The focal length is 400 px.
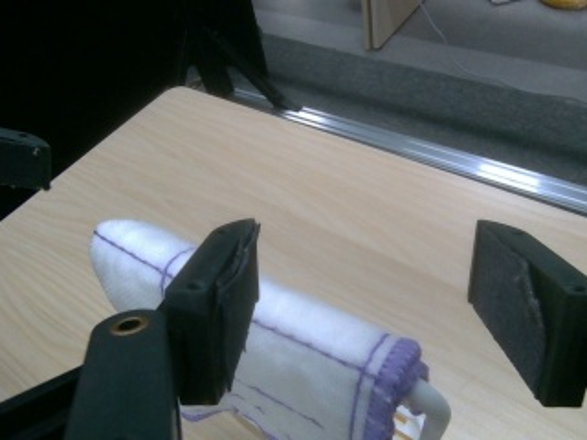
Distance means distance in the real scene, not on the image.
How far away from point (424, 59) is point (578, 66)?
0.550 metres

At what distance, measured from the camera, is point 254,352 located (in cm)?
13.4

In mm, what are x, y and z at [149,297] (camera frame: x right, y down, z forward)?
(-51, 28, 147)

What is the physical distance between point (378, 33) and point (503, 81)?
1.788 feet

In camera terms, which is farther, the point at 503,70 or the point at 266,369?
the point at 503,70

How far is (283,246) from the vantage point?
38.9 centimetres

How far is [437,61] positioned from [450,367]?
1500 millimetres

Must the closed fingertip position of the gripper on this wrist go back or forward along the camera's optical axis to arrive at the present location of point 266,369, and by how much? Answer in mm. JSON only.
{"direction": "forward", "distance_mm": 25}

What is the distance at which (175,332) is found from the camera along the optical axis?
7.0 cm

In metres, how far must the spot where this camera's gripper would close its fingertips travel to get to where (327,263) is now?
0.259

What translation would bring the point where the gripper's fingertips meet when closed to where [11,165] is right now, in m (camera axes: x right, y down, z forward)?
(-0.142, -0.032, 0.074)

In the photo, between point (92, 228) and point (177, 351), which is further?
point (92, 228)

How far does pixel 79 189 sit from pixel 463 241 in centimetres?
43.8

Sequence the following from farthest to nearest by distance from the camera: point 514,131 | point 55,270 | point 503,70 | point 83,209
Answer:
point 503,70 > point 514,131 > point 83,209 > point 55,270

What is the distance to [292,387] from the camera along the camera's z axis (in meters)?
0.130

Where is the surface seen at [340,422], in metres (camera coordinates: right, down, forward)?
(0.015, 0.063, 0.121)

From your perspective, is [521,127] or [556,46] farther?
[556,46]

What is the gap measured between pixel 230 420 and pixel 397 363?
0.769ft

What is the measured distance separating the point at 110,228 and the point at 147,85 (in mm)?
1336

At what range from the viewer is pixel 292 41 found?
1826mm

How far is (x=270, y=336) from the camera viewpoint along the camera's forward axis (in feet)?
0.424

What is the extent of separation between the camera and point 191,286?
2.82 inches

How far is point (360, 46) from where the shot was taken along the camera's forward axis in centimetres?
168.7

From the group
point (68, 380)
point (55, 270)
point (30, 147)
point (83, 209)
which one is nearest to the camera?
point (68, 380)

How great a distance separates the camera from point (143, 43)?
1.301 meters

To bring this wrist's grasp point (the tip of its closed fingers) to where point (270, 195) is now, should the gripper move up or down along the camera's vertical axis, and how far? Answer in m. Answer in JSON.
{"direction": "up", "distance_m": 0.035}

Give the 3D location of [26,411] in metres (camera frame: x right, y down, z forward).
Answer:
(-0.041, 0.030, 0.065)
